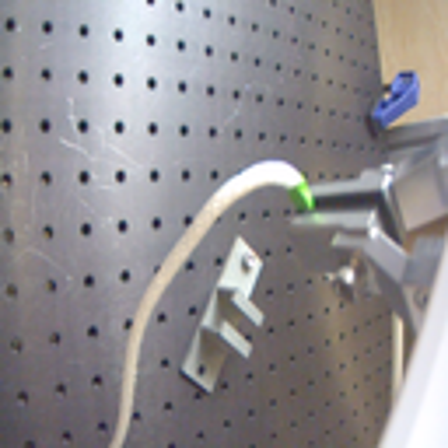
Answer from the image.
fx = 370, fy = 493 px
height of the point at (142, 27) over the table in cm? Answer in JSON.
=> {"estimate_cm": 0.0}
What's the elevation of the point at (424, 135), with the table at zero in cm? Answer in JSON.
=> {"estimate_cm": 3.9}
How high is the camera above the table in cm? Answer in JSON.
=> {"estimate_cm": 23.1}
